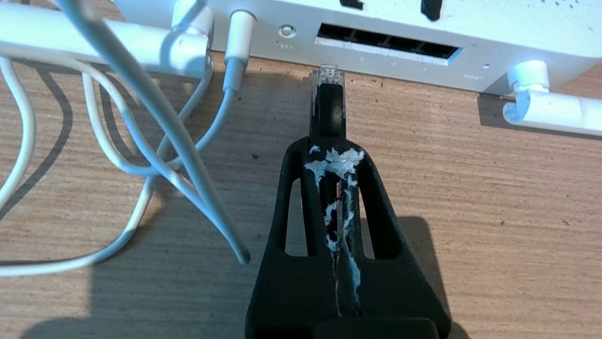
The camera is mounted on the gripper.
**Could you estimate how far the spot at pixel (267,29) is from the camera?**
About 12.9 centimeters.

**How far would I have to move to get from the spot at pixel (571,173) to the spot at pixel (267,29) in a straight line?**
About 14.6 centimeters.

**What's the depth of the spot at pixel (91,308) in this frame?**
About 11.0 centimeters.

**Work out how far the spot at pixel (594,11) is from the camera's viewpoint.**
About 14.0 centimeters.

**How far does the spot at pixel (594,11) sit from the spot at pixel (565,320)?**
About 12.2 centimeters.

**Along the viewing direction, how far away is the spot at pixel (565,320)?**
About 13.7 centimeters.

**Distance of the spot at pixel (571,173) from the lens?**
About 15.8 centimeters.

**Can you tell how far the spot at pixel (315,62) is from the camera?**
About 14.6 centimeters.

